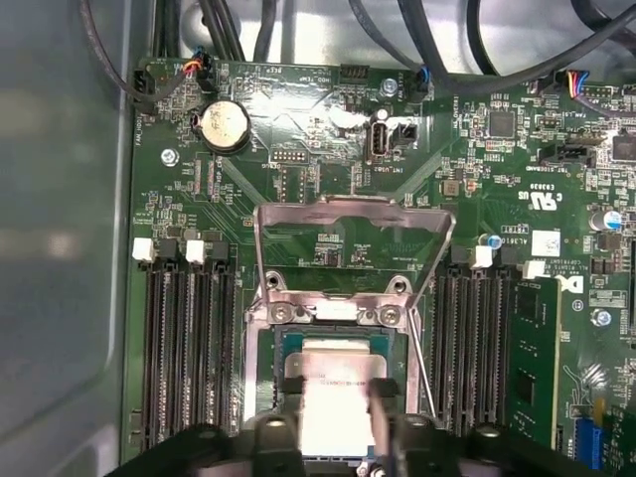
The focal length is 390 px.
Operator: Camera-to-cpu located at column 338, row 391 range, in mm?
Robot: 153 millimetres
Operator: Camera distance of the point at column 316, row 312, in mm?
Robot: 169 millimetres
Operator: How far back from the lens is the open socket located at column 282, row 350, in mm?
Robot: 165 millimetres
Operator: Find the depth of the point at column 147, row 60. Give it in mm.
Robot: 174 millimetres
